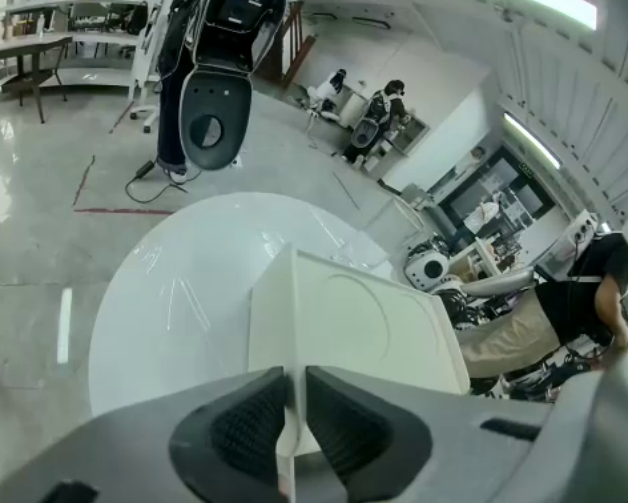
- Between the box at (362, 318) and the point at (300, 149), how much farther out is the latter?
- 226.3 centimeters
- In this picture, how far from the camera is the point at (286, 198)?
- 33.1 centimeters
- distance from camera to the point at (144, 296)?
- 12.3 centimeters
